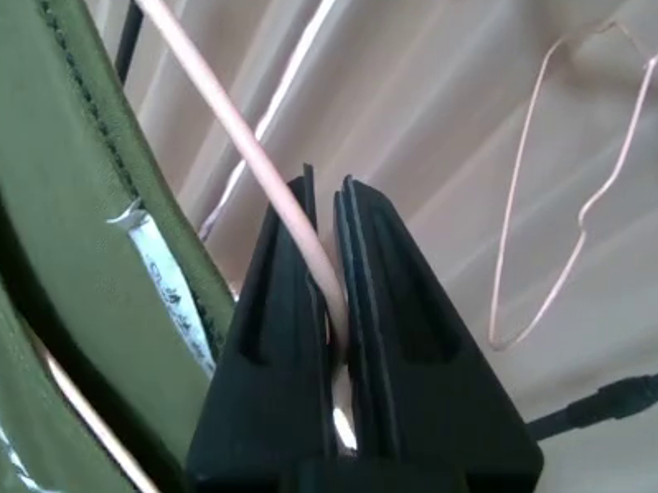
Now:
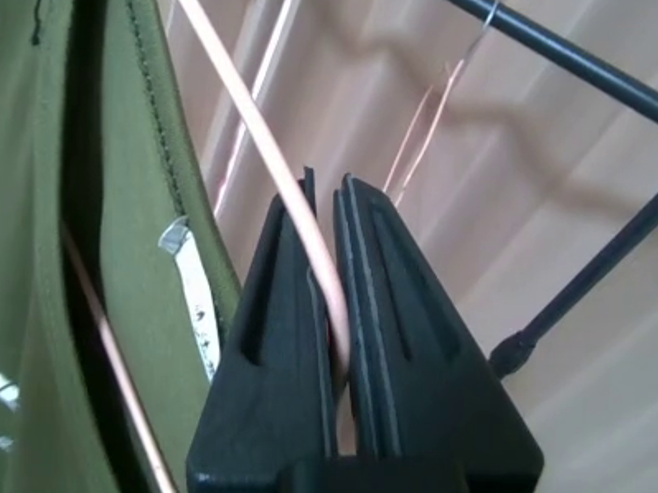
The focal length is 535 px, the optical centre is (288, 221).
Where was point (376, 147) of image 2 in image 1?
[470, 103]
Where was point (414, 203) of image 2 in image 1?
[504, 174]
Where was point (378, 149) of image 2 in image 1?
[472, 105]
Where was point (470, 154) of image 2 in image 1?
[593, 128]
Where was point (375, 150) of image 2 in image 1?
[467, 107]
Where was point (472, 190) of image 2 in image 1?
[583, 170]
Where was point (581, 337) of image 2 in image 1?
out of view
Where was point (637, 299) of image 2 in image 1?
out of view
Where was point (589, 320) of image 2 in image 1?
out of view
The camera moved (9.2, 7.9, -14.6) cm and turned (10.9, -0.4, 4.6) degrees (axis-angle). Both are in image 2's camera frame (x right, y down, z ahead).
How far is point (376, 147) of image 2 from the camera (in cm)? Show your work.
Match in image 1: (470, 103)
Lens distortion: small
With the camera's turn undone = (470, 103) rotated by (-10.9, 0.4, -4.6) degrees = (464, 192)
Shift in x = 464 - 376 = 88 px
Pixels from centre = 464 - 288 = 176 px
Depth = (focal length · move right - pixels from centre · move ahead) / shift = (535 · 9.2 - 176 · (-14.6)) / 88 = (4922 - (-2569.6)) / 88 = 7491.6 / 88 = 85.1 cm
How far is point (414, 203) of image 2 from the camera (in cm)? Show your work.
Match in image 1: (504, 174)
Lens distortion: small
With the camera's turn undone = (504, 174) rotated by (-10.9, 0.4, -4.6) degrees = (508, 259)
Shift in x = 508 - 414 = 94 px
Pixels from centre = 508 - 288 = 220 px
Depth = (focal length · move right - pixels from centre · move ahead) / shift = (535 · 9.2 - 220 · (-14.6)) / 94 = (4922 - (-3212)) / 94 = 8134 / 94 = 86.5 cm
